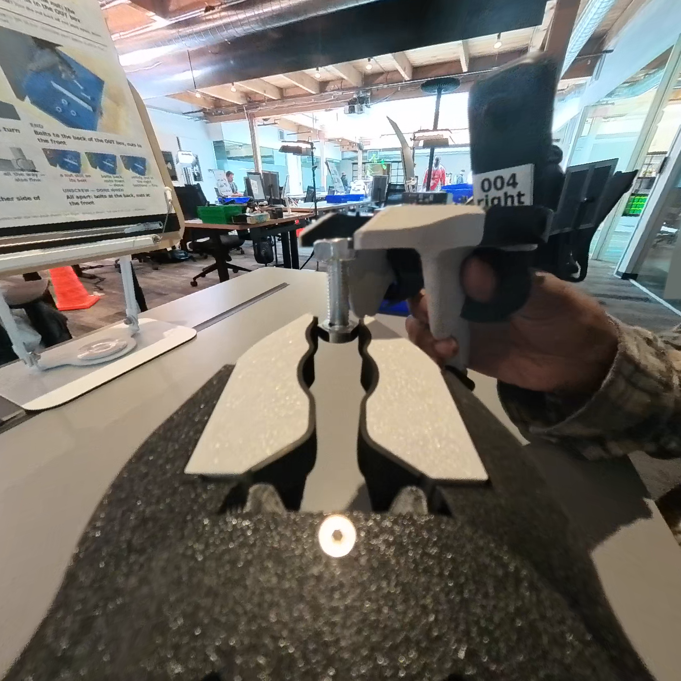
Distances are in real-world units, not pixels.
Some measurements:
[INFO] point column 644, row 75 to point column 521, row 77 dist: 6269 millimeters
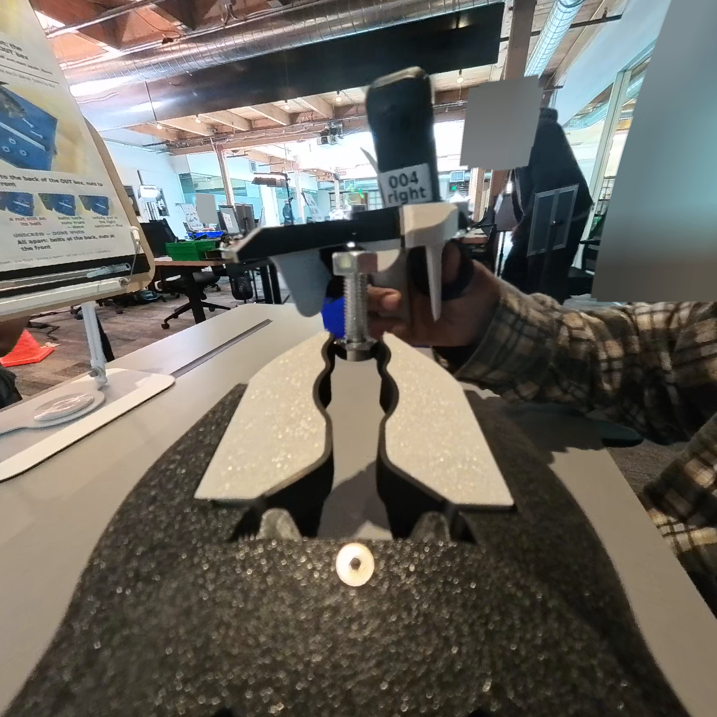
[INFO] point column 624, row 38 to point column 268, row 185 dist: 4330 millimeters
